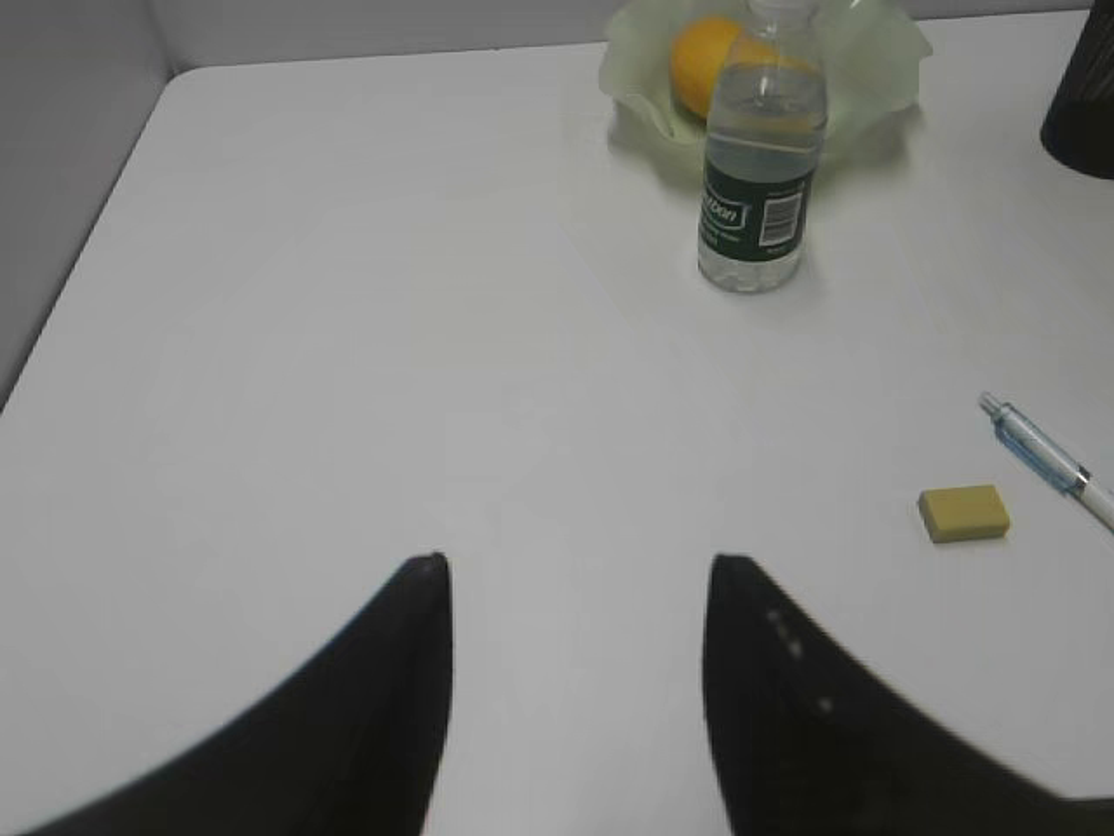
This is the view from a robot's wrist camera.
**Question:** If the yellow eraser and the bottle at column 768, row 117 traded places in a tray, with the yellow eraser moving to where the bottle at column 768, row 117 is, which way in the image would the yellow eraser move, left or right?
**Answer:** Left

**Question:** If I want to set a napkin beside the bottle at column 768, row 117 on the side facing the yellow eraser, which side of the bottle at column 768, row 117 is that in the image, left or right?
**Answer:** Right

